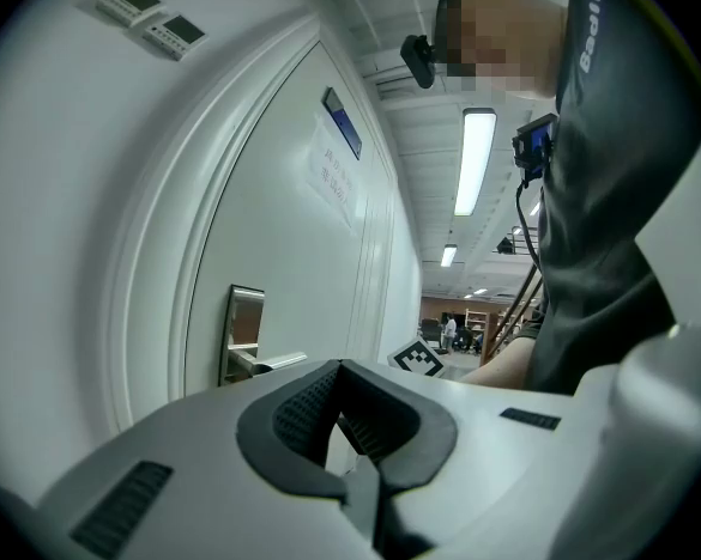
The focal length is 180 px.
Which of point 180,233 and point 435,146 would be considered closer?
point 180,233

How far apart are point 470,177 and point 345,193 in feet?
4.066

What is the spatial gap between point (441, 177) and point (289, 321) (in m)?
2.047

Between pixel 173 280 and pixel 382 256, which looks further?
pixel 382 256

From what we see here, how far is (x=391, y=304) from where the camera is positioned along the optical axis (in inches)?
58.16

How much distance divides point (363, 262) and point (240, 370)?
625 mm

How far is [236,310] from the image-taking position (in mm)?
271

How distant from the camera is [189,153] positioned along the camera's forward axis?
15.4cm

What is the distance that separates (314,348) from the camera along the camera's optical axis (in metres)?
0.507

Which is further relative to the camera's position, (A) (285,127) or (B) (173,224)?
(A) (285,127)

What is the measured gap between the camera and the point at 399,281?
1.724 meters

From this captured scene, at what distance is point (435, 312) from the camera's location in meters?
4.327

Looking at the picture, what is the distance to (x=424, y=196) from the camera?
203.5 cm

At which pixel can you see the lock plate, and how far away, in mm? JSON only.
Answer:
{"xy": [245, 333], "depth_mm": 285}

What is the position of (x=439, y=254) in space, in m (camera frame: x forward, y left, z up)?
(3.752, -1.949, 0.555)

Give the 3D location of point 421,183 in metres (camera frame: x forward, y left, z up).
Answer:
(1.818, -0.804, 1.075)

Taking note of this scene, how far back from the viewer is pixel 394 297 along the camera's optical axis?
156.1 cm

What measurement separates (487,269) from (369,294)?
156.53 inches
